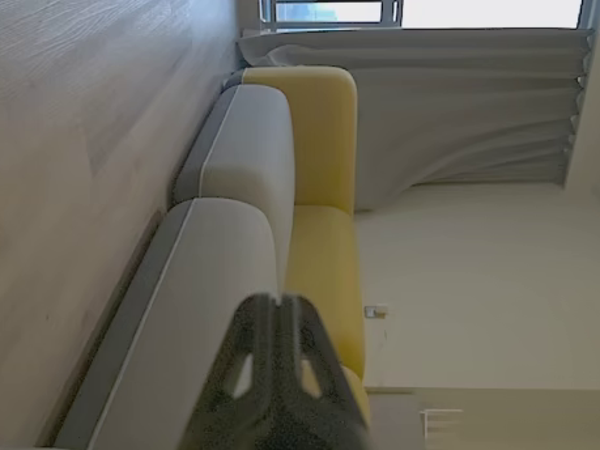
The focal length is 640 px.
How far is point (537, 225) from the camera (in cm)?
378.2
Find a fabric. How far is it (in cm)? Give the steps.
Pixel: (468, 101)
Edge pixels: (415, 30), (415, 183)
Size in the image = 183 − 30 = 153 px
Physical size ≈ 90.3 cm
Depth = focal length × physical size ÷ size in the image = 640 × 90.3 ÷ 153 = 377.7 cm
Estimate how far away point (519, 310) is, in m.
3.014
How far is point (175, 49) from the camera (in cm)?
217.3
